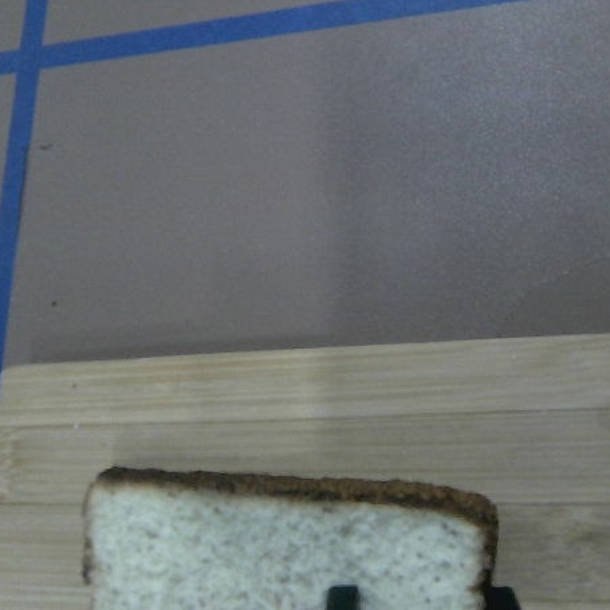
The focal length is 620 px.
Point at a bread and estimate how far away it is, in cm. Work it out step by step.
Pixel: (199, 539)
Endpoints: (86, 538), (495, 538)
Span in pixels = 495 − 86 = 409 px
Physical span ≈ 10.7 cm
Depth = focal length × physical span ÷ span in pixels = 620 × 10.7 ÷ 409 = 16.2 cm
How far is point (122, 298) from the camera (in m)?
0.214
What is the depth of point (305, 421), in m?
0.174
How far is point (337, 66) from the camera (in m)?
0.216
